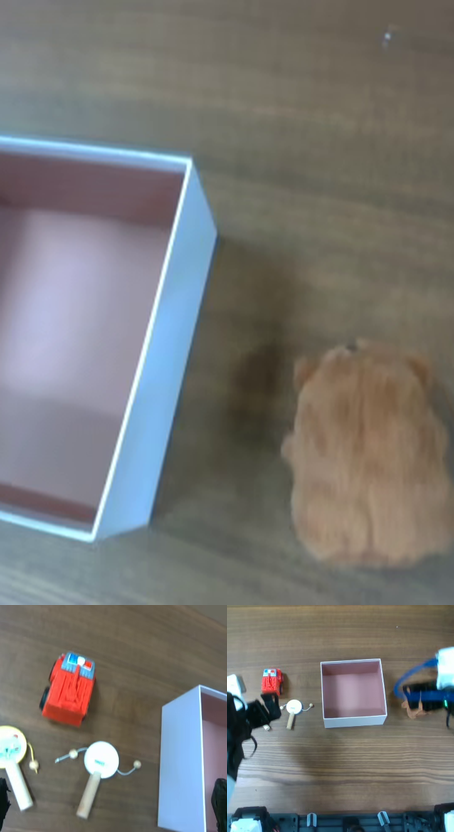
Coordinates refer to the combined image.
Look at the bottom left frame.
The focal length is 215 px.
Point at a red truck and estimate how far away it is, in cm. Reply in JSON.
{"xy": [70, 689], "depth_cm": 24.6}
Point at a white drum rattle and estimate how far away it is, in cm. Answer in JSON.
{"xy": [100, 758], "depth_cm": 29.6}
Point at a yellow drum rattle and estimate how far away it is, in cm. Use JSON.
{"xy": [4, 749], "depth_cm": 25.6}
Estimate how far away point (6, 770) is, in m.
0.258
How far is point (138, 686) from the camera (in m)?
0.375
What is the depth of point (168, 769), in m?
0.316
